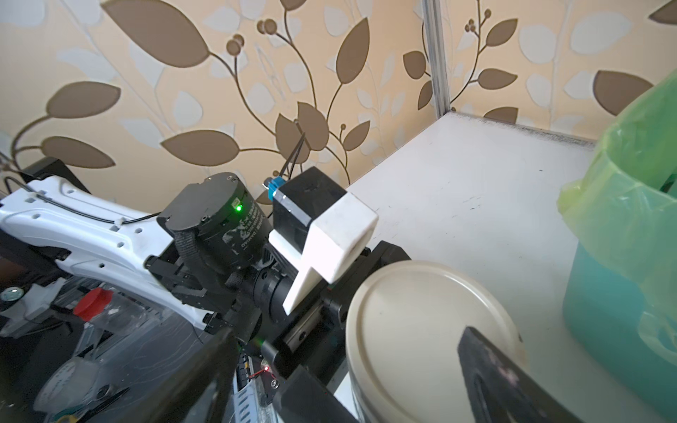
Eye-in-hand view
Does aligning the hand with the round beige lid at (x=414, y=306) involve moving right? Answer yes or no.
yes
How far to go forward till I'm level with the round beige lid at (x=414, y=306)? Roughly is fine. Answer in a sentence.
Measured along the approach axis, the fingertips are short of the round beige lid at (x=414, y=306) by 1 in.
